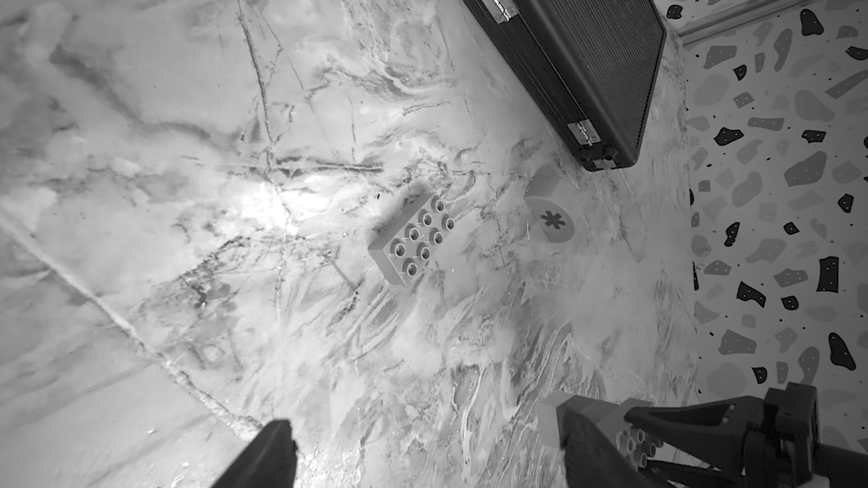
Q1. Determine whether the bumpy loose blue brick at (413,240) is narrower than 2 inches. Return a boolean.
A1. true

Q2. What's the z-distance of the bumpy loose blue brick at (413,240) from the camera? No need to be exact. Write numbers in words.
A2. eleven inches

